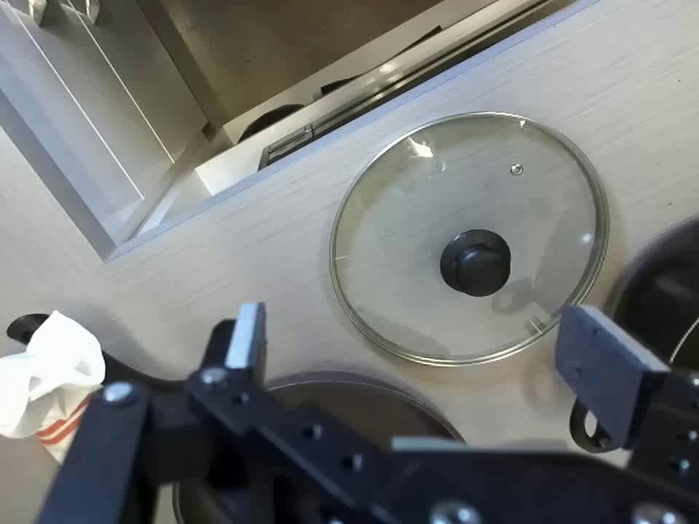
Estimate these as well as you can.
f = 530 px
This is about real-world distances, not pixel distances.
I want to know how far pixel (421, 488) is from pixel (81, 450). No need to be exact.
Around 6 cm.
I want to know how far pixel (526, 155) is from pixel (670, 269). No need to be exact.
Around 16 cm.
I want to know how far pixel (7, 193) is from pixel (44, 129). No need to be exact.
Around 11 cm.
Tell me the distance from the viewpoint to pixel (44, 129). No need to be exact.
Looks like 54 cm.
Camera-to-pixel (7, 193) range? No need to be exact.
Pixel (7, 193) sits about 46 cm away.
